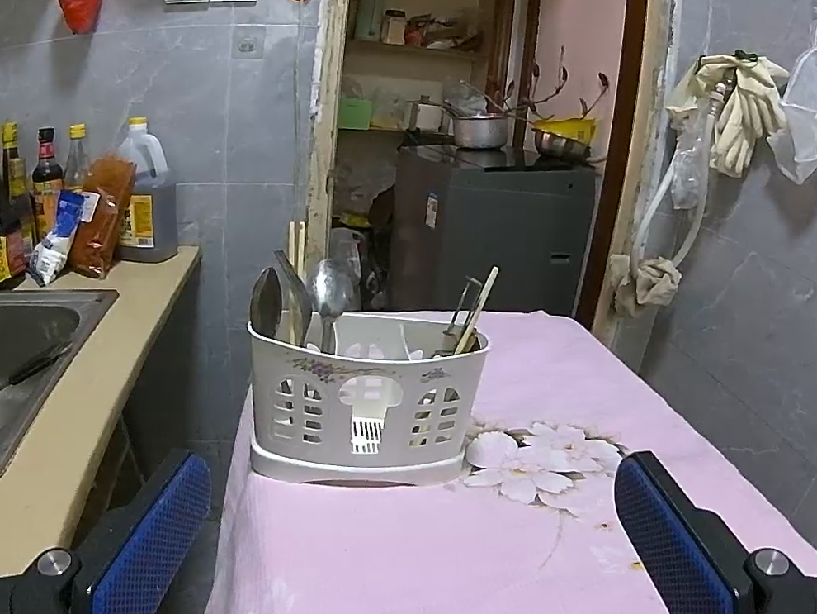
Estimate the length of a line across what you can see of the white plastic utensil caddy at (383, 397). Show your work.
Real size ≈ 17.4 cm
Endpoints: (253, 395), (473, 400)
Size in the image = √((473 − 253)² + (400 − 395)²) = 220 px
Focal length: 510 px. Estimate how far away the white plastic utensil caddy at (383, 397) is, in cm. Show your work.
Depth = focal length × real size ÷ size in the image = 510 × 17.4 ÷ 220 = 40.3 cm
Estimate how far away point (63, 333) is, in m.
0.63
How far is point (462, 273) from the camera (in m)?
1.45
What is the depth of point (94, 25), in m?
0.68
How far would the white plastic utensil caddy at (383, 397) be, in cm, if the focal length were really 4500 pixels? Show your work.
Depth = focal length × real size ÷ size in the image = 4500 × 17.4 ÷ 220 = 355.9 cm
